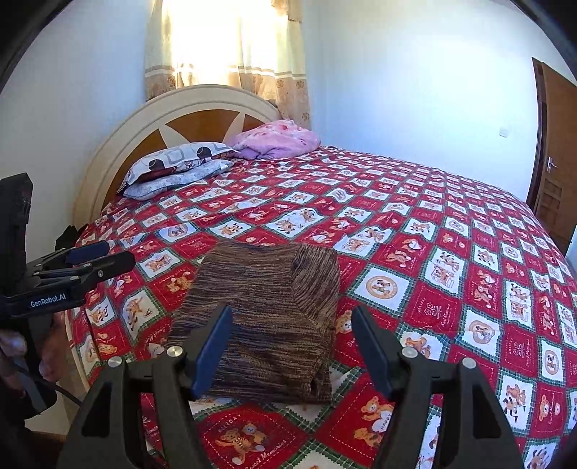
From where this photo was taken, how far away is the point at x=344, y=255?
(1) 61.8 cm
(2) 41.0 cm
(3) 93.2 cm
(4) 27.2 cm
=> 2
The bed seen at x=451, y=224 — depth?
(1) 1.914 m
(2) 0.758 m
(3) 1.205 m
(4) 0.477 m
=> 4
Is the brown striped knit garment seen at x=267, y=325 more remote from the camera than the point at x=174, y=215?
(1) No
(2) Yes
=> 1
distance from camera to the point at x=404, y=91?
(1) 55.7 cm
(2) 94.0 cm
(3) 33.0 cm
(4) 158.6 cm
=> 4
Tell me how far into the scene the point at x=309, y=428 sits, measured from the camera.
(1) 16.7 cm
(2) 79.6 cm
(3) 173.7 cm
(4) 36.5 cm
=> 1
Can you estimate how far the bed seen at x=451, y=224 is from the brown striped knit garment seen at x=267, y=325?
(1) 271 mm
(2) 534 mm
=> 2
